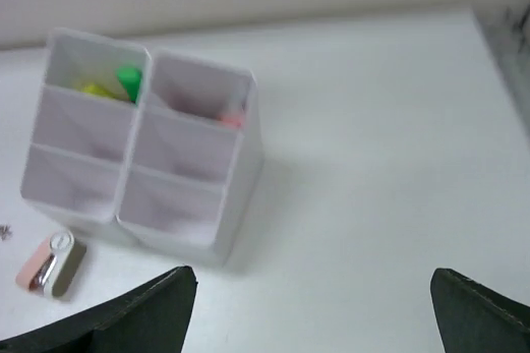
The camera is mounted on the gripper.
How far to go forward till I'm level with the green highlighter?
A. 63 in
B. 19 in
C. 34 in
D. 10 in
D
